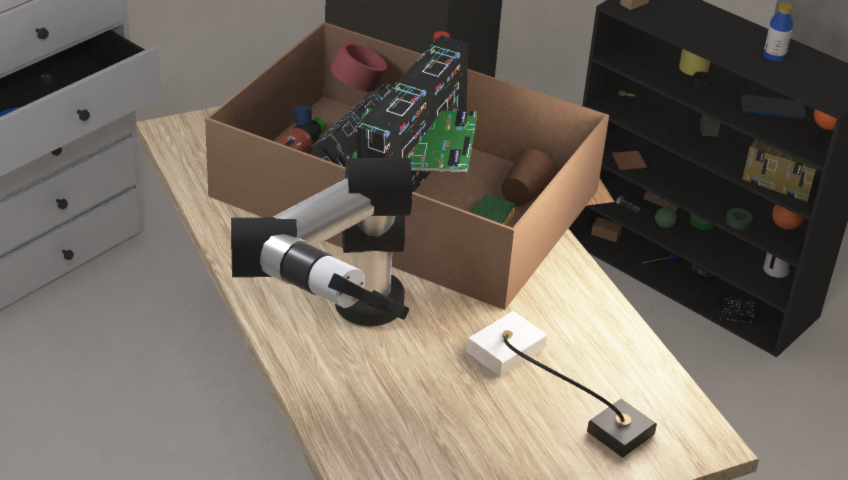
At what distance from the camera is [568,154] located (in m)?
2.805

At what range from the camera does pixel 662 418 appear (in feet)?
7.737

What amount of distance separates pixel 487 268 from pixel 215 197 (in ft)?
1.802

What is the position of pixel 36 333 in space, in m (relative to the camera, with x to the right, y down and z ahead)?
(-0.975, 0.235, 3.798)

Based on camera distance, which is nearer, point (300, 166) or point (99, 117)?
point (300, 166)

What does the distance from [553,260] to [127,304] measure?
160.2 centimetres

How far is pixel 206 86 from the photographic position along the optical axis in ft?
15.535

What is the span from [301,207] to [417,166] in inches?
16.49

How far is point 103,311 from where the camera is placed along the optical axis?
3877 mm

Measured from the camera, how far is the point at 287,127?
2926mm

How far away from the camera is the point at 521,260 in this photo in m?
2.530

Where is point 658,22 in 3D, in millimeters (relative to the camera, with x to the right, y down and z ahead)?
(577, -536, 3716)

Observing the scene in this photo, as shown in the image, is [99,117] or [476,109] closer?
[476,109]

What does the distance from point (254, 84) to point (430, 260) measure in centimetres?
48.8

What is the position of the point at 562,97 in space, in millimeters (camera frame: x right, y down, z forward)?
(440, -453, 4798)

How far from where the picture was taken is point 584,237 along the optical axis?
4.216 m

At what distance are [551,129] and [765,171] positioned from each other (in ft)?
3.476

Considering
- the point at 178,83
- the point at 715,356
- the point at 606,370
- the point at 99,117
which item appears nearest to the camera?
the point at 606,370

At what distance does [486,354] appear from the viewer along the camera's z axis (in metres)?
2.413

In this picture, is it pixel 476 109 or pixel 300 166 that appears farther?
pixel 476 109

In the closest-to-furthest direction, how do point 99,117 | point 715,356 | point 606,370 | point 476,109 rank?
point 606,370 < point 476,109 < point 99,117 < point 715,356

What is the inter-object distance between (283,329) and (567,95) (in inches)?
98.82

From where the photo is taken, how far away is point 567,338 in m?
2.494
